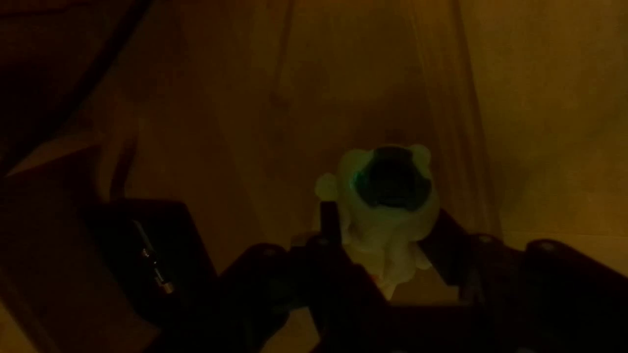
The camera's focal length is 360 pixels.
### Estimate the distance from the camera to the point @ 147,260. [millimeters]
Roughly 474mm from the viewpoint.

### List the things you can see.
Pale figure, black gripper, dark boxy object, dark cable, brown surface

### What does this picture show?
It is a dim view of a pale toy-like figure with a dark face, held at a black gripper above a brown wooden-looking surface, with a dark boxy object to the left.

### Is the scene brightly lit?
No, it's quite dark.

